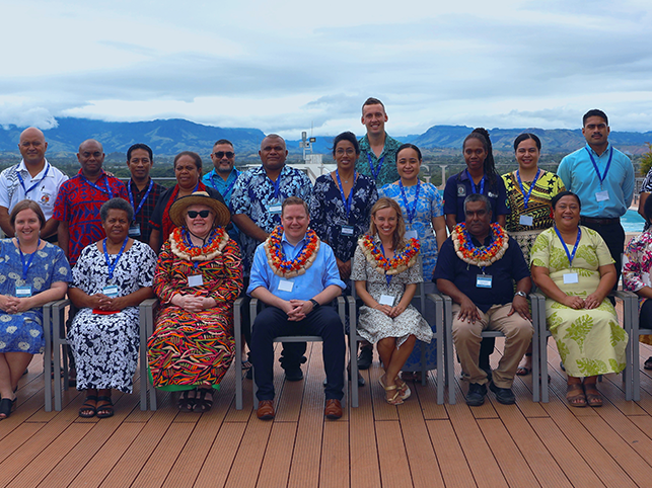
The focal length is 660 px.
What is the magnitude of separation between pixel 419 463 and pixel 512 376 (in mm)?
1179

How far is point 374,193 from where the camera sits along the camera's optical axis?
4469 mm

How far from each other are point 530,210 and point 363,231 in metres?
1.19

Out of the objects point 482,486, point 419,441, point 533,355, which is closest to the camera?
point 482,486

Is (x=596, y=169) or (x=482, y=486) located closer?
(x=482, y=486)

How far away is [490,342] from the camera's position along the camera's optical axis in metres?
4.36

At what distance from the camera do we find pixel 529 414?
12.5ft

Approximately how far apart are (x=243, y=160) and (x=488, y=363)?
13.5 feet

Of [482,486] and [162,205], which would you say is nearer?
[482,486]

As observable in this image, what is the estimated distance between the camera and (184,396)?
4.06 m

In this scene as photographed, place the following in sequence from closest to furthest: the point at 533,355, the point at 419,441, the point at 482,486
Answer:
the point at 482,486
the point at 419,441
the point at 533,355

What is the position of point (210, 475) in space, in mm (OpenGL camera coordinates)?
(-532, -1070, -3079)

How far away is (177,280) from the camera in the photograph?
418cm

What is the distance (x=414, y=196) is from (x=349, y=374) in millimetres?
1280

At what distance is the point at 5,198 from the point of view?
4.80 metres

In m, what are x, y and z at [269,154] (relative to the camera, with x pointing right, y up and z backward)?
(-0.39, 0.61, -4.50)

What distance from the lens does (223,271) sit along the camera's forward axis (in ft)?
13.8

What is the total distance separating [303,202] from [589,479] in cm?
225

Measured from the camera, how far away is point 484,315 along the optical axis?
414 cm

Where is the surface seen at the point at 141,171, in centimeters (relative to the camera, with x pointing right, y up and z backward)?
(-132, 52, -474)

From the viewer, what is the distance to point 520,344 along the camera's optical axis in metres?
4.01

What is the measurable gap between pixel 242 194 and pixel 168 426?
5.29ft

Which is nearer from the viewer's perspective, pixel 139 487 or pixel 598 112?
pixel 139 487
